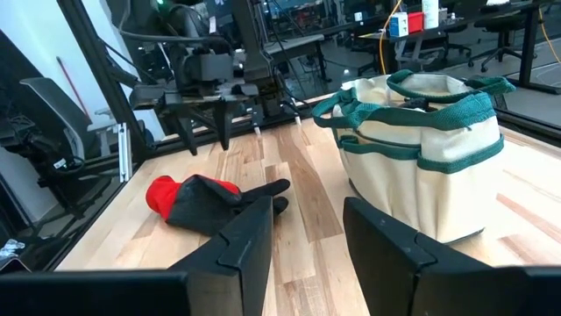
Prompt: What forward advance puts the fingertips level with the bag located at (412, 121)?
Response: ~12.4 centimetres

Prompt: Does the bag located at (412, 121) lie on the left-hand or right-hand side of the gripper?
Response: right

